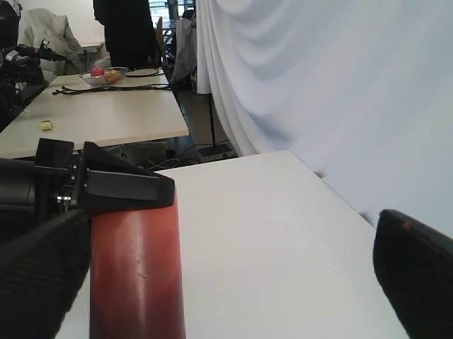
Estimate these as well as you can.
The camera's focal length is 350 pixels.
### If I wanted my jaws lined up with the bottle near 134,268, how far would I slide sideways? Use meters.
0.064 m left

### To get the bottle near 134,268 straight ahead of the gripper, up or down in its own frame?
down

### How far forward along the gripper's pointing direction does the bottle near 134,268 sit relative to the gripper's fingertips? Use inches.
3.9 in

